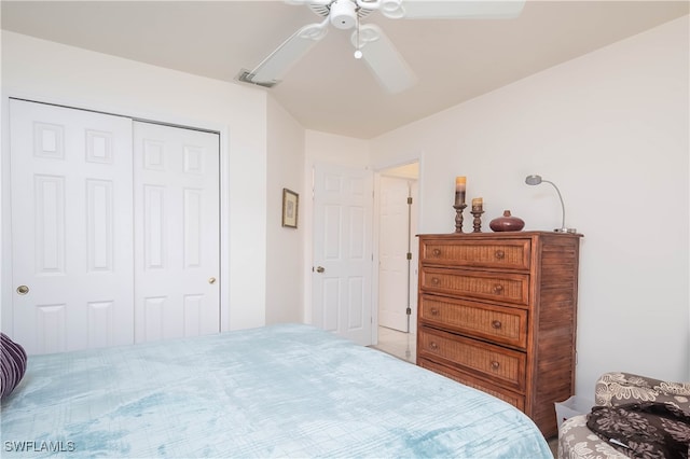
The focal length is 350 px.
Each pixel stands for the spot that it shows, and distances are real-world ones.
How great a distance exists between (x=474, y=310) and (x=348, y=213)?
2077 millimetres

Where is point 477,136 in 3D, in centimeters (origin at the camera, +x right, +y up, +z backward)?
(114, 80, -302)

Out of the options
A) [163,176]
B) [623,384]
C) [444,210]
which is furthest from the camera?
[444,210]

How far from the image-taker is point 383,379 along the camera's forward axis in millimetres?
1239

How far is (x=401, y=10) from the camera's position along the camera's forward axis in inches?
54.9

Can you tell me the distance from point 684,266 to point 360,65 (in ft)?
7.38

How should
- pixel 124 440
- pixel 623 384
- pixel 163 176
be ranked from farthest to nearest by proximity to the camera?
pixel 163 176 > pixel 623 384 > pixel 124 440

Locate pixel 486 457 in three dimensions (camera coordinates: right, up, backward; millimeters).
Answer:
(356, -573, -881)

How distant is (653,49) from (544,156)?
0.80 meters

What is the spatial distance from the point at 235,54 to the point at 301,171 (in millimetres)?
1592

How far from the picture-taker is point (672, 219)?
1942 millimetres

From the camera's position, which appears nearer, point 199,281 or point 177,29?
point 177,29

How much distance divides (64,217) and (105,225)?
231mm

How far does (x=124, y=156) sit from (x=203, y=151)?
0.54 m

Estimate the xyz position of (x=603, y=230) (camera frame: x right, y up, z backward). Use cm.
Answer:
(164, 0, -222)

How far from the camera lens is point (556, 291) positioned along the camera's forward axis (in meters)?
2.18

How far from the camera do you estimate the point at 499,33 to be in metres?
2.05

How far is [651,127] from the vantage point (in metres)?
2.03

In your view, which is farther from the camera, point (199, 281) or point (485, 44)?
point (199, 281)

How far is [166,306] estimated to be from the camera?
2.66 m

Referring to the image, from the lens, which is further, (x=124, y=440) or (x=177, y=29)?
(x=177, y=29)

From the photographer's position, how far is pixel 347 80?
268 centimetres

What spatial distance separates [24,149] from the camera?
2.21m
